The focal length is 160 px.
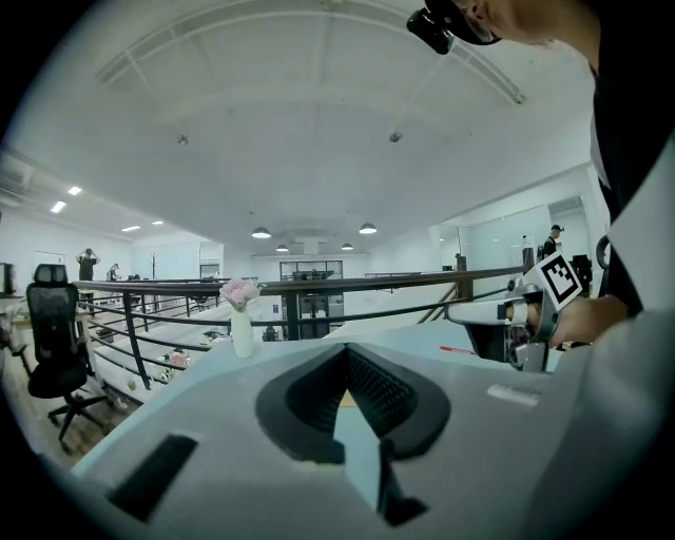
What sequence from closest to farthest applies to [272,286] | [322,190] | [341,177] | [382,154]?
[272,286] < [382,154] < [341,177] < [322,190]

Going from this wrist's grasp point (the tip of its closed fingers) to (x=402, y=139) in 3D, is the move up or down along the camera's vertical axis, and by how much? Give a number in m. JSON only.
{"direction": "up", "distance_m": 2.596}

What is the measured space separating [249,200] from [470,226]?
22.941 feet

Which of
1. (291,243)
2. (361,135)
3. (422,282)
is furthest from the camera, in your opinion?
(291,243)

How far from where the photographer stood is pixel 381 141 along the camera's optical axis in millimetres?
2657

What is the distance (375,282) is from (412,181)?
420.3 cm

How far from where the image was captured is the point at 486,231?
3642mm

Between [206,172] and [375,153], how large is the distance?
13.008 ft

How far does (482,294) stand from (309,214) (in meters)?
5.628

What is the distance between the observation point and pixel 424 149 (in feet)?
8.924

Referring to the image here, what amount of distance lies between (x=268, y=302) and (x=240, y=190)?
565.9 cm

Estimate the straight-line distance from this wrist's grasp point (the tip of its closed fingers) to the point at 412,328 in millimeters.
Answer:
829

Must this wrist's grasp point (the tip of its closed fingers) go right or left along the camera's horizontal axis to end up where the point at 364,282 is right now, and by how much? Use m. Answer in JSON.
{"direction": "right", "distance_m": 0.132}

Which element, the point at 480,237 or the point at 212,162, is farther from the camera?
the point at 480,237

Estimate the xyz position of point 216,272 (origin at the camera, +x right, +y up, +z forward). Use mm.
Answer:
(-4491, -195, 4909)

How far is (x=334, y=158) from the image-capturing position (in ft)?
10.343

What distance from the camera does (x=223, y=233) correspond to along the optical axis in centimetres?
416.9

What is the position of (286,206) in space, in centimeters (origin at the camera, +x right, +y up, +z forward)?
(-182.6, 204.4, 497.6)

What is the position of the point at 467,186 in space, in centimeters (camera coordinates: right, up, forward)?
(257.0, 165.1, 252.5)

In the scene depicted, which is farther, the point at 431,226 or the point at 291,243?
the point at 291,243

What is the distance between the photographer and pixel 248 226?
5.308m

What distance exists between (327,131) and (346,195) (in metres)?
2.279

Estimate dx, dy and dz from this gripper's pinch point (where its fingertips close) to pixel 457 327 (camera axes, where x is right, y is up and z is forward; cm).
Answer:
(60.3, -26.5, 59.2)

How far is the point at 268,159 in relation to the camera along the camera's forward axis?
115.72 inches

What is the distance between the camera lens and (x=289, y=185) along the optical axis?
12.969 feet

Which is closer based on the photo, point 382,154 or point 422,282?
point 422,282

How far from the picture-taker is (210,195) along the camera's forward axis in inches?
128.93
